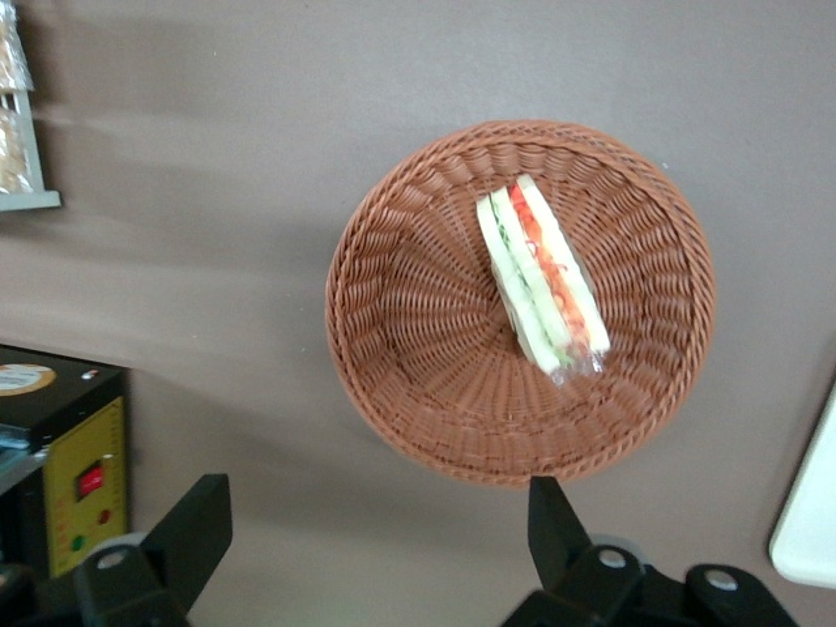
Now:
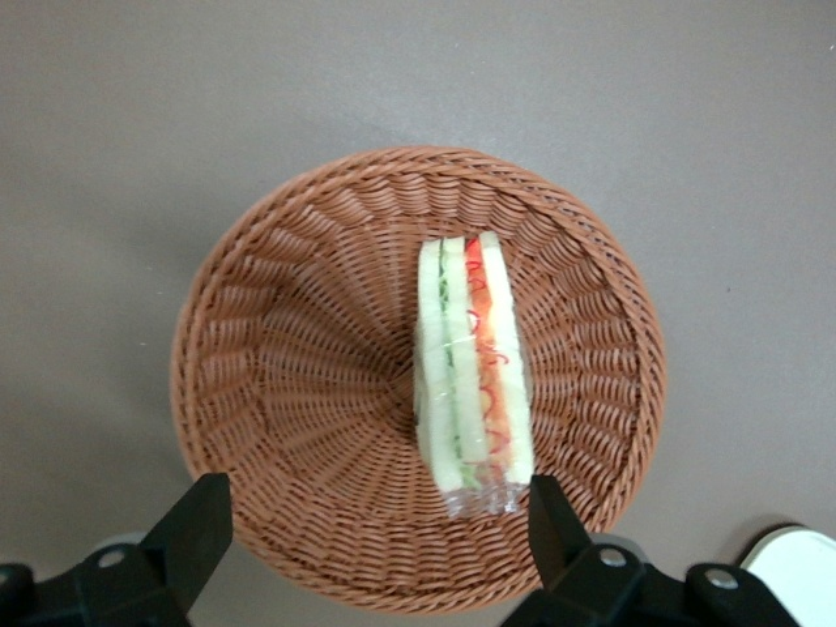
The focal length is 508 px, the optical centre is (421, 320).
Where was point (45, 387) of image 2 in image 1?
[250, 401]
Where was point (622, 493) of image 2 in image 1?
[699, 339]
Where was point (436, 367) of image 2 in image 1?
[516, 290]
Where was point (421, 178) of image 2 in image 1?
[458, 157]
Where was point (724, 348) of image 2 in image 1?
[760, 193]
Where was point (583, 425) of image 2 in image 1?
[653, 298]
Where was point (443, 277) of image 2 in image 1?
[500, 223]
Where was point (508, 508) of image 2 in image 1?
[596, 368]
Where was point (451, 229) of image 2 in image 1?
[494, 183]
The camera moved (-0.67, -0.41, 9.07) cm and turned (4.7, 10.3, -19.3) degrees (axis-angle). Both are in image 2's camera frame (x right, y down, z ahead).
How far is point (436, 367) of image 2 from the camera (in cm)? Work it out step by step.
Same point in image 1: (516, 290)
Lens distortion: small
Without the rotation = (516, 290) rotated by (-4.7, -10.3, 19.3) degrees = (423, 349)
Parallax in y = 349 - 367 = -18 px
Pixels from centre = 349 - 320 = 29 px
Depth = (focal length * move down - pixels from centre * move ahead) / parallax = (508 * (-0.41) - 29 * 9.07) / (-18) = (-208.28 - 263.03) / (-18) = -471.31 / (-18) = 26.2 cm
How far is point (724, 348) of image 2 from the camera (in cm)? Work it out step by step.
Same point in image 1: (760, 193)
Lens distortion: small
Without the rotation = (760, 193) rotated by (-4.7, -10.3, 19.3) degrees = (653, 338)
Parallax in x = 653 - 724 = -71 px
Pixels from centre = 653 - 421 = 232 px
Depth = (focal length * move right - pixels from centre * move ahead) / parallax = (508 * (-0.67) - 232 * 9.07) / (-71) = (-340.36 - 2104.24) / (-71) = -2444.6 / (-71) = 34.4 cm
